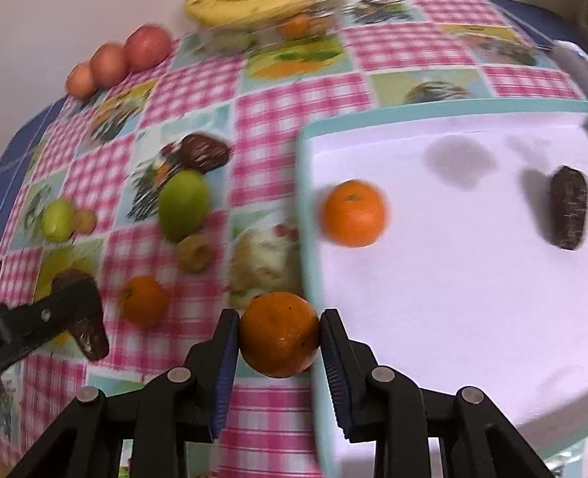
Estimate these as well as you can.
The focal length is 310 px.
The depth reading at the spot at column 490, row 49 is 8.9 inches.
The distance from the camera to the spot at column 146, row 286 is 7.0 inches.
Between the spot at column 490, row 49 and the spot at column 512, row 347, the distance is 11.5 inches.
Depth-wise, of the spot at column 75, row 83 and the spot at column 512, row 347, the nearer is the spot at column 512, row 347.
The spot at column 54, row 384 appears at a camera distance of 7.3 inches.
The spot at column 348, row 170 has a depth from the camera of 8.1 inches.
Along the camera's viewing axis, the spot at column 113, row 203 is 10.1 inches out.
